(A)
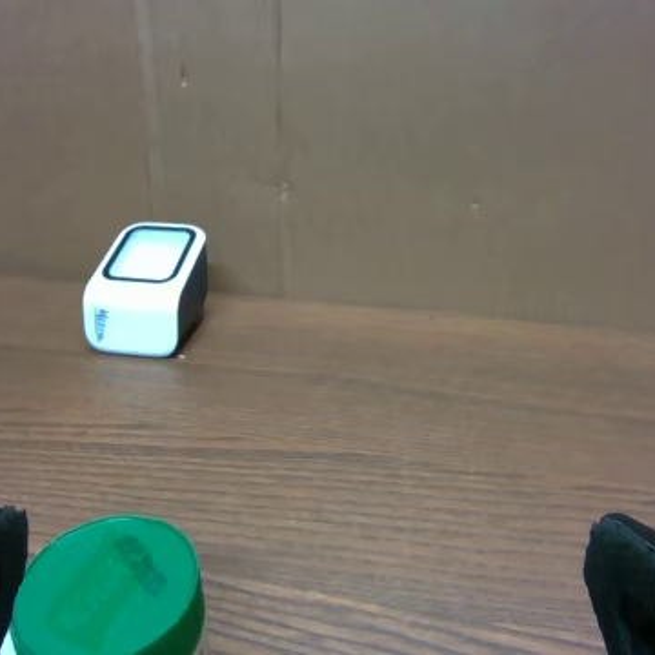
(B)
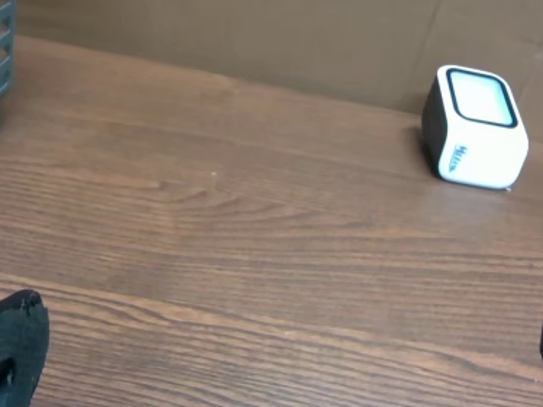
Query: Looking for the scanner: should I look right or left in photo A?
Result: left
